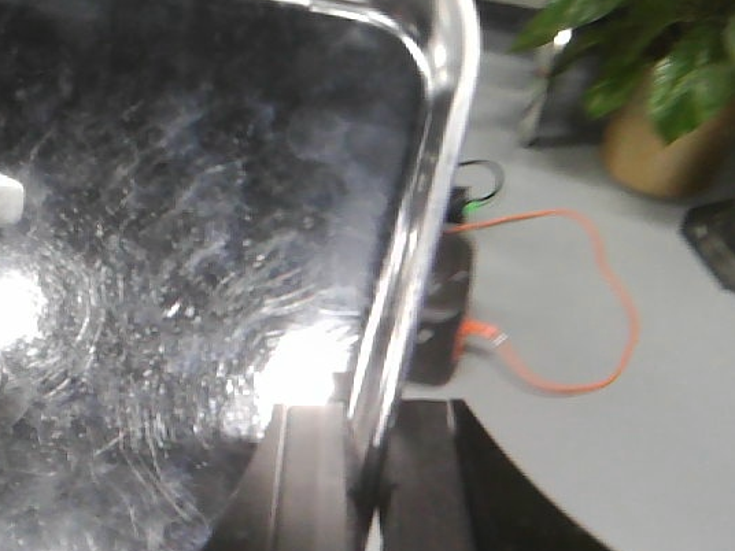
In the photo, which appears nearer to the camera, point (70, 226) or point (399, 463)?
point (399, 463)

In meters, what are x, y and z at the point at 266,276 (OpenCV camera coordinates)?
(-0.023, 0.000, 0.156)

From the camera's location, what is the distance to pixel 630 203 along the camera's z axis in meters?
1.40

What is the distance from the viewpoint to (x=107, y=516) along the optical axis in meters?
0.15

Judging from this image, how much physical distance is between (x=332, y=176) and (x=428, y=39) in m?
0.04

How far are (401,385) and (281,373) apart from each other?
0.04 meters

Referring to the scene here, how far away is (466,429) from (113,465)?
92 mm

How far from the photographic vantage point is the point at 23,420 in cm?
17.2

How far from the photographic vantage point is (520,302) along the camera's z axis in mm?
1124

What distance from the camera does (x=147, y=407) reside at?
0.15 metres

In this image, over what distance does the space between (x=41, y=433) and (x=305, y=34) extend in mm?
123

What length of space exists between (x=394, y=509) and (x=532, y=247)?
112.2 cm

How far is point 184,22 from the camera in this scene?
187mm

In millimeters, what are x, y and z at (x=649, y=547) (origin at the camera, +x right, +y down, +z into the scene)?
(413, 400, 1024)

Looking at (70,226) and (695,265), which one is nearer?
(70,226)

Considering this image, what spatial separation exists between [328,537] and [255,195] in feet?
0.31

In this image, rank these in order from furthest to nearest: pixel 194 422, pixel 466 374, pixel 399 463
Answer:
pixel 466 374 > pixel 194 422 > pixel 399 463

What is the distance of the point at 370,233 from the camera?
162mm

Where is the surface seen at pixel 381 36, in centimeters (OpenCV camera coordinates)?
(0.4, -6.4, 18.1)

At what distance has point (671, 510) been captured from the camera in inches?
41.34

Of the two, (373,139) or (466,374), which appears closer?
(373,139)

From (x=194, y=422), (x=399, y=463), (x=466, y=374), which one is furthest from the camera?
(x=466, y=374)

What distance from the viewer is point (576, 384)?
1.10 metres
